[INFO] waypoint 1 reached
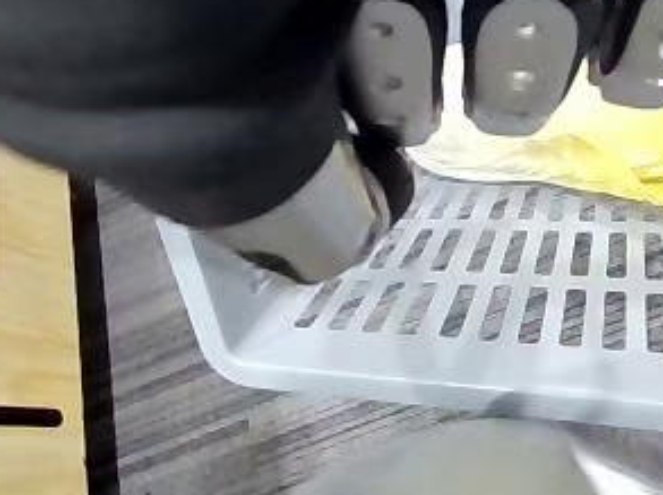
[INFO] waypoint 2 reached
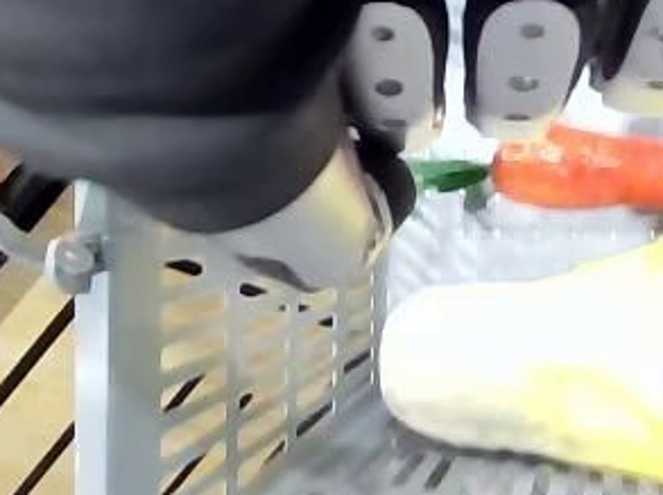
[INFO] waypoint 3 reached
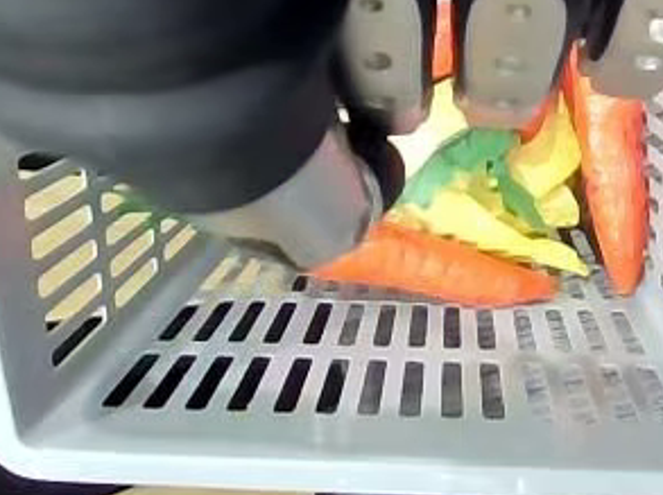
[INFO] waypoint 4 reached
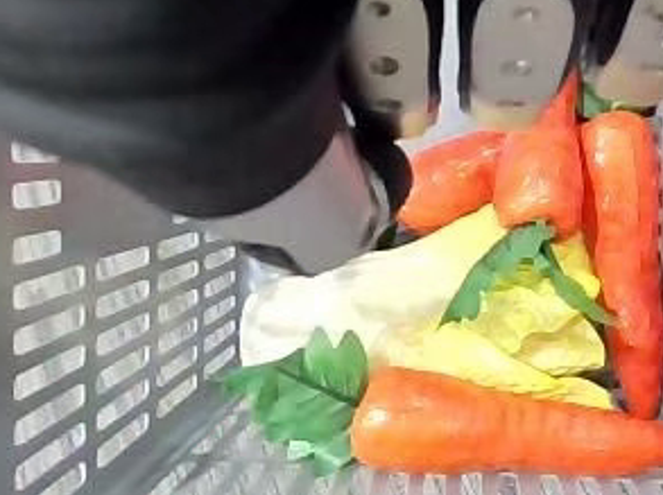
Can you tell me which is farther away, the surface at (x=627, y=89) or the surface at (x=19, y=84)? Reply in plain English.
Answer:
The surface at (x=627, y=89) is the farther one.
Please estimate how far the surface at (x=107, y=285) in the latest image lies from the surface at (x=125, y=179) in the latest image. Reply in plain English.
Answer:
Around 22 centimeters.
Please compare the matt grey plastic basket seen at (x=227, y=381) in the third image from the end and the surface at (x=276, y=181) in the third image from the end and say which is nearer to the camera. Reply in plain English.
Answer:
The surface at (x=276, y=181) in the third image from the end is nearer.
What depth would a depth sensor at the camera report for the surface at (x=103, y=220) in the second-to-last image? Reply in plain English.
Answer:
Maybe 29 centimeters.
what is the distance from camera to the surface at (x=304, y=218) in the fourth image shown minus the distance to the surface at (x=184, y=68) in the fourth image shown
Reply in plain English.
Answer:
3 centimeters more distance.
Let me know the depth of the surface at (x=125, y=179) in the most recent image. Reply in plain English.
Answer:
It's 8 centimeters away.
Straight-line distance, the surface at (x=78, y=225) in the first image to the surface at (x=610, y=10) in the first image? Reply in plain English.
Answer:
I'd say 81 centimeters.
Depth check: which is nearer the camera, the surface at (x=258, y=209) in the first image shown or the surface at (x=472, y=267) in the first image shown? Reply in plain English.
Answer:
Going with the surface at (x=258, y=209) in the first image shown.
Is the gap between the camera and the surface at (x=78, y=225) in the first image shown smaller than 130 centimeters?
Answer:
yep
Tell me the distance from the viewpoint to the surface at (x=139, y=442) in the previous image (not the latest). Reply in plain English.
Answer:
The camera is 27 centimeters from the surface at (x=139, y=442) in the previous image (not the latest).
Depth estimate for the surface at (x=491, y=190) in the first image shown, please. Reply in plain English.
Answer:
It's roughly 37 centimeters from the lens.
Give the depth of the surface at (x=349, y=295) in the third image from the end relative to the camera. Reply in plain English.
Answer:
It's about 34 centimeters away.
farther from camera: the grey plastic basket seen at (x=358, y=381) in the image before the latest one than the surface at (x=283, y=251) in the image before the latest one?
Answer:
yep
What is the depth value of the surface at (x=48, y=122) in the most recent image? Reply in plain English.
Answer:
7 centimeters, roughly.
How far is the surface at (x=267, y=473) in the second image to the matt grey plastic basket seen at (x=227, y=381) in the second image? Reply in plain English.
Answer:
My estimate is 5 centimeters.
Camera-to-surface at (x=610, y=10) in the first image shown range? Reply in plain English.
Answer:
It's roughly 9 centimeters from the lens.
